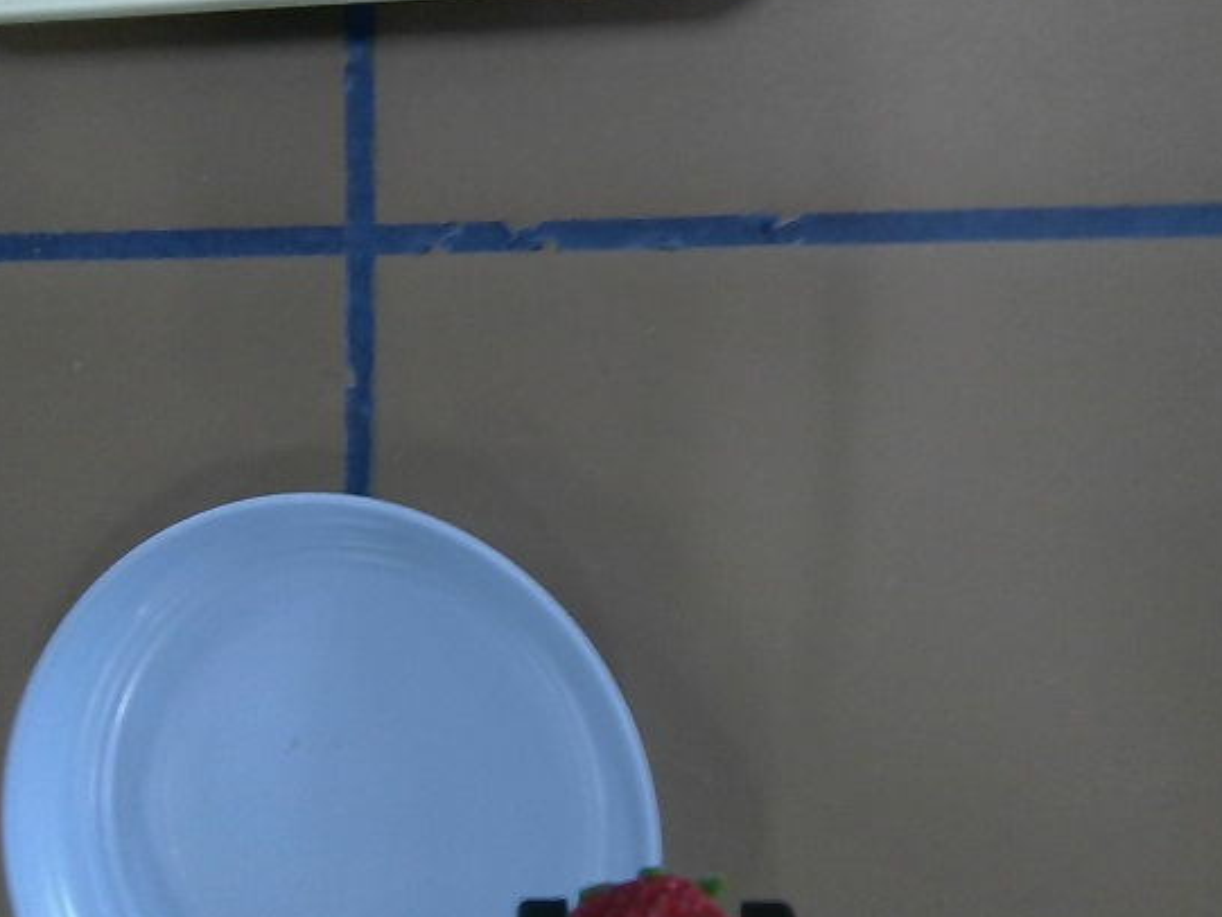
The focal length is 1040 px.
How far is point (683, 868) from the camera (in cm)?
31.6
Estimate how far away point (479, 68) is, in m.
0.33
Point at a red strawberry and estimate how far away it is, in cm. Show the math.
Pixel: (658, 909)
Opposite edges: (577, 909), (719, 909)
Size in the image = 719 - 577 = 142 px
Actual size: about 2.1 cm
Distance from the camera = focal length * actual size / size in the image = 1040 * 2.1 / 142 = 15.4 cm
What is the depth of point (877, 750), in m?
0.31
